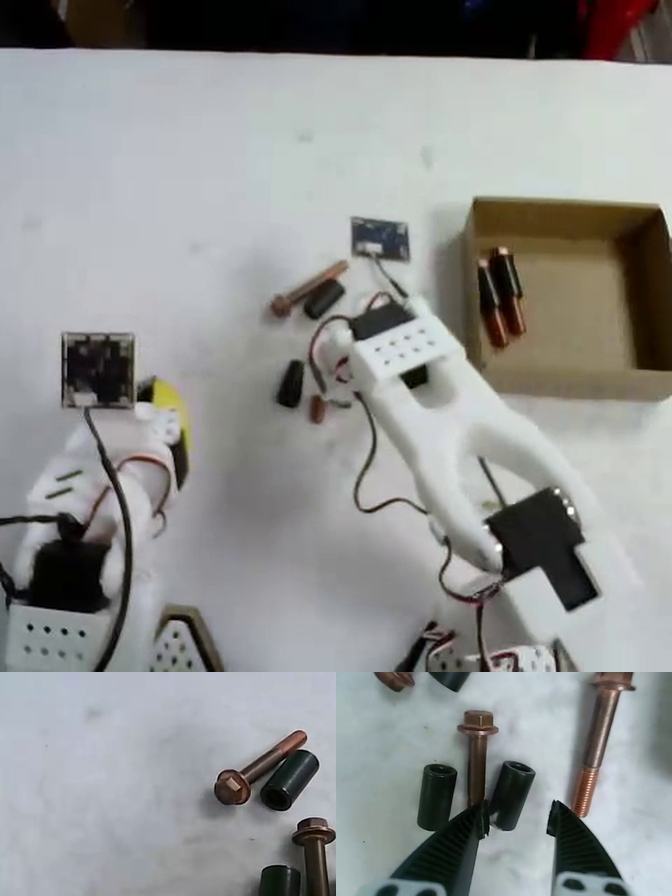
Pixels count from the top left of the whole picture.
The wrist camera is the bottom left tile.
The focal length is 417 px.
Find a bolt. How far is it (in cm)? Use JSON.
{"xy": [259, 769], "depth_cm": 23.2}
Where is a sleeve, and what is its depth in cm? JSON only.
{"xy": [290, 780], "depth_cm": 22.3}
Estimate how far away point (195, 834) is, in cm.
22.3
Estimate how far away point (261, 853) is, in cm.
22.0
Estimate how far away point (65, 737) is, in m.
0.248
